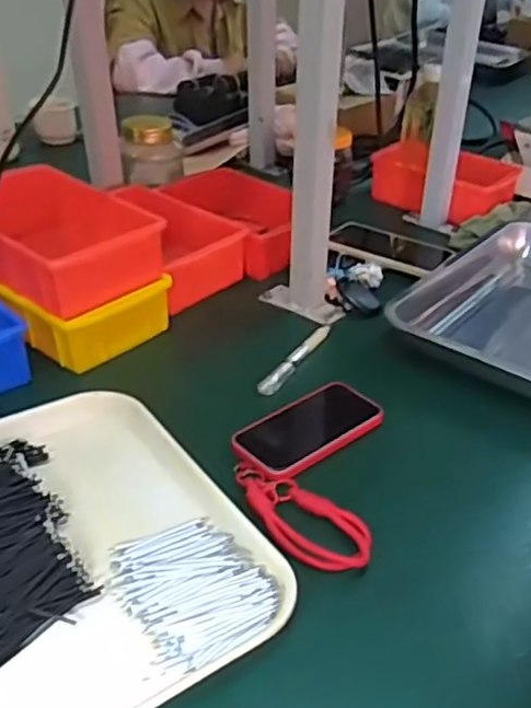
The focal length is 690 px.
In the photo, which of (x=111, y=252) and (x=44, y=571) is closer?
(x=44, y=571)

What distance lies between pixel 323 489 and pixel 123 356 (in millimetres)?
256

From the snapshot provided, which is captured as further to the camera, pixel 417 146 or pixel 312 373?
pixel 417 146

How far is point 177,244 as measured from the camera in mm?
878

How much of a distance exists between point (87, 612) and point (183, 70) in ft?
4.17

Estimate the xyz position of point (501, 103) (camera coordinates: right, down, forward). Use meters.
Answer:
(0.625, -0.650, 1.866)

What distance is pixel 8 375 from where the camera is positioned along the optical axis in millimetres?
655

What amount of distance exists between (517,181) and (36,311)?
28.87 inches

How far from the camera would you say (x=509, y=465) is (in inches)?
25.21

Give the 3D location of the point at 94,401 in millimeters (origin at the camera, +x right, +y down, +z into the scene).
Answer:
(-146, 44, 619)

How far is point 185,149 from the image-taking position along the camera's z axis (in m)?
1.21

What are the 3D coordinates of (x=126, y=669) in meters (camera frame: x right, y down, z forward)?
(-0.086, 0.195, 0.418)

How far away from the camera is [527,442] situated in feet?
2.13

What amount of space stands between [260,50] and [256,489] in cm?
76.1

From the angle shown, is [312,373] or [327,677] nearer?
[327,677]

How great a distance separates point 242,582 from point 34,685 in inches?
5.48

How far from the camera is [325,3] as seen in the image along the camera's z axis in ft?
2.06

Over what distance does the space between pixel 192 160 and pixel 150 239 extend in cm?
54.4

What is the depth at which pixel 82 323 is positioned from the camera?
667mm

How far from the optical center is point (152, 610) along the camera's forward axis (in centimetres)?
44.4

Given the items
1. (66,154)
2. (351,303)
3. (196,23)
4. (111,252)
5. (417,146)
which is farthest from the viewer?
(196,23)

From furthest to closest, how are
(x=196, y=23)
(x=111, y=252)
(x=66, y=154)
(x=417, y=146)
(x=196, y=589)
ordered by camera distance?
(x=196, y=23) > (x=66, y=154) > (x=417, y=146) > (x=111, y=252) > (x=196, y=589)

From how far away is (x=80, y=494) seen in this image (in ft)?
1.80
